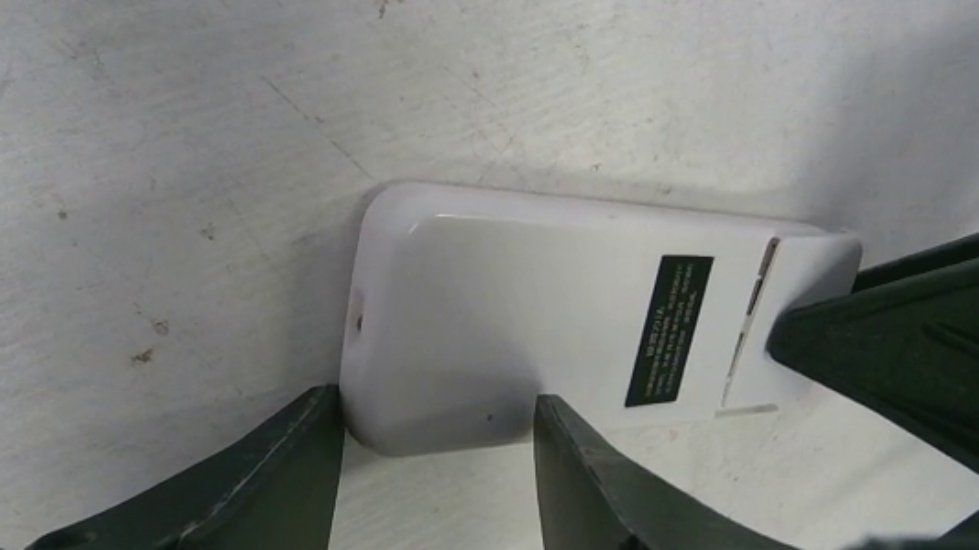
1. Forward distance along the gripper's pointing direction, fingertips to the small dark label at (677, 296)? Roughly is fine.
~3cm
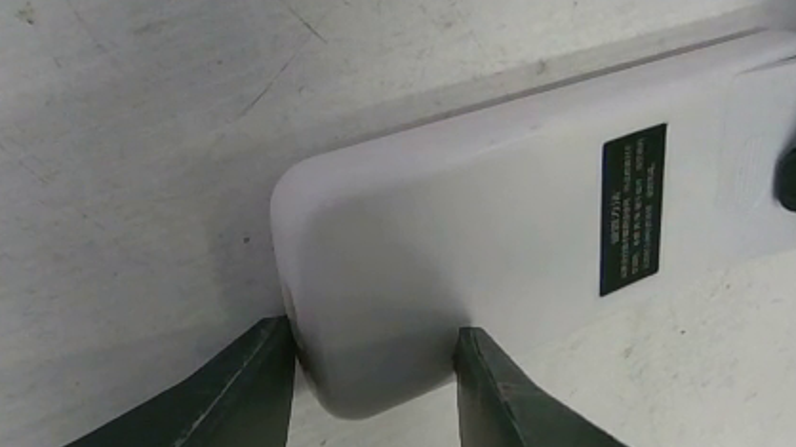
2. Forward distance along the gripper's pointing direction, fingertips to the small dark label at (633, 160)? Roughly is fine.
~3cm
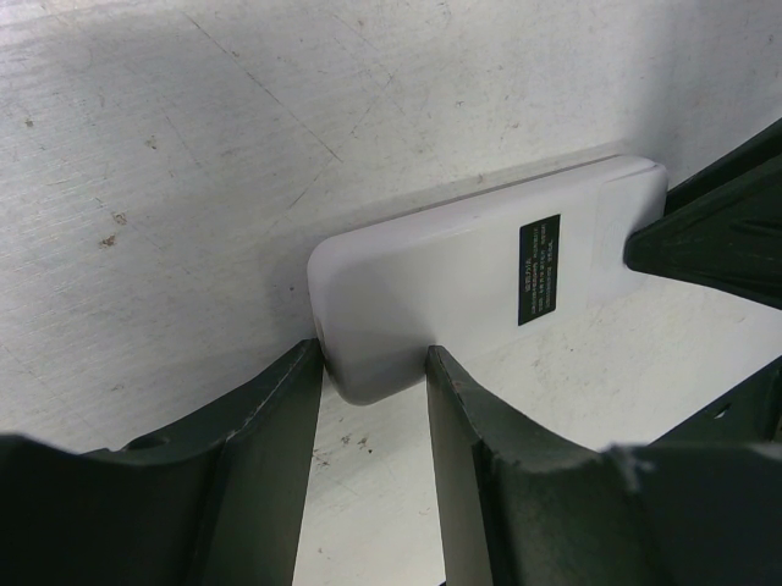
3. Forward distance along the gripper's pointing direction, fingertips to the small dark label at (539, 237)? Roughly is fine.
~3cm
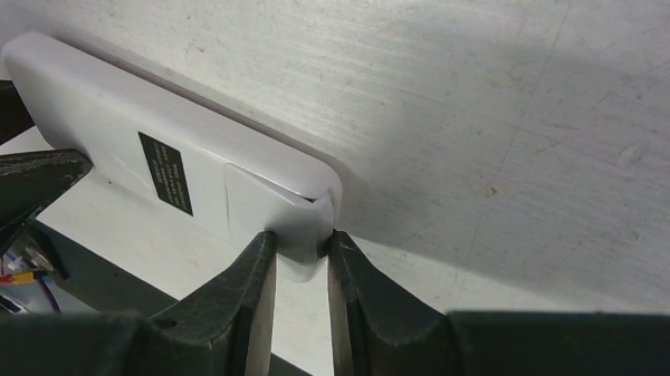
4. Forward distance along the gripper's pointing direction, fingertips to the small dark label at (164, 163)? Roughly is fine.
~2cm
